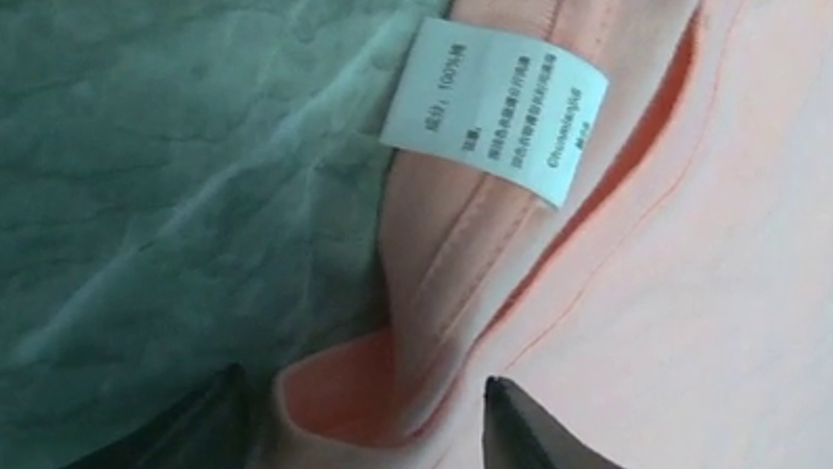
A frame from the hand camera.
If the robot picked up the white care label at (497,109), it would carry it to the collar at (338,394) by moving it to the left in the frame.
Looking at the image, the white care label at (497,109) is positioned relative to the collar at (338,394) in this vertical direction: up.
